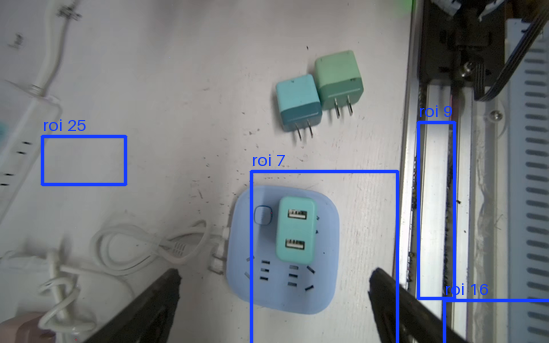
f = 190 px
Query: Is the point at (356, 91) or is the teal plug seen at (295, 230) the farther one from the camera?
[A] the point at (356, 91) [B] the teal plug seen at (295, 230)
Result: [A]
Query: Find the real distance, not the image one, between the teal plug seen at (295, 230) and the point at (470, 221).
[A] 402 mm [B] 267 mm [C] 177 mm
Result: [C]
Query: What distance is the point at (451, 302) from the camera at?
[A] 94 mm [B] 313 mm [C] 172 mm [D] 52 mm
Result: [C]
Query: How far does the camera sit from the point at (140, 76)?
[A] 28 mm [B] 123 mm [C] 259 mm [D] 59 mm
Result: [C]
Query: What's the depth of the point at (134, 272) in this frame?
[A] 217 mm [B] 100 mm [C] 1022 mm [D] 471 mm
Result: [A]
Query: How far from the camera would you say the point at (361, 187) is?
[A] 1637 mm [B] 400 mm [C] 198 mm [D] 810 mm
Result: [C]
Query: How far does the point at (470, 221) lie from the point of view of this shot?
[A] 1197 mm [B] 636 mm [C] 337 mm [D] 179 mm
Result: [D]
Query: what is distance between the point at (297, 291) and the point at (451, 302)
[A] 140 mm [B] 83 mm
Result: [A]
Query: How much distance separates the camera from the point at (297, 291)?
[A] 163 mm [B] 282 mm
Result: [A]
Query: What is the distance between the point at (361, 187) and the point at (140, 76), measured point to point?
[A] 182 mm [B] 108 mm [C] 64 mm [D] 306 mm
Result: [D]
